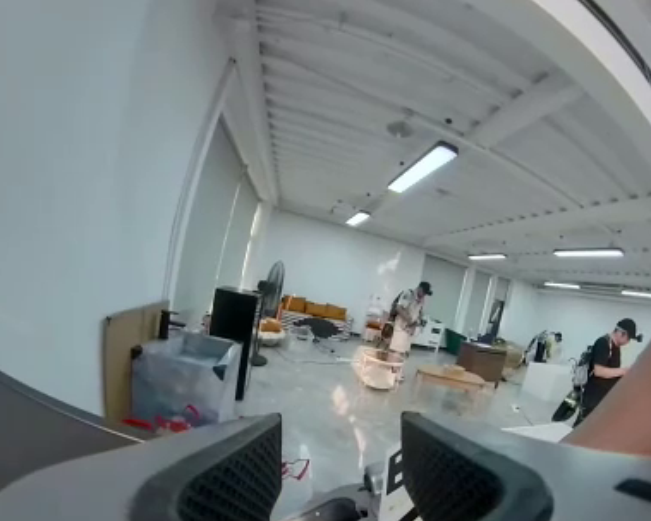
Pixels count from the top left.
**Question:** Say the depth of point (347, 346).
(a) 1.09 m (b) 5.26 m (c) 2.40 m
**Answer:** (b) 5.26 m

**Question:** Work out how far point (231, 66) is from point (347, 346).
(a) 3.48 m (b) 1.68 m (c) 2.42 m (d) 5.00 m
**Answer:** (d) 5.00 m

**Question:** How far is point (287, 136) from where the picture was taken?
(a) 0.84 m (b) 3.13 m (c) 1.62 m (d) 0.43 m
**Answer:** (b) 3.13 m

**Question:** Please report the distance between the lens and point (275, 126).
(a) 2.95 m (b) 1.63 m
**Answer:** (a) 2.95 m

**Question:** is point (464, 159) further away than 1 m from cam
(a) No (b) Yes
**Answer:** (b) Yes

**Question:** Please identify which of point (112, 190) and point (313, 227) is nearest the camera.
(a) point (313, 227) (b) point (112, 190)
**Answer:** (b) point (112, 190)

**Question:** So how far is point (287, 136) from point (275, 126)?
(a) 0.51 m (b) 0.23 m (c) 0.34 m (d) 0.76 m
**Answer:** (b) 0.23 m

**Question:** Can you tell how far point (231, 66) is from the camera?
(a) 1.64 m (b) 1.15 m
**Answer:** (a) 1.64 m

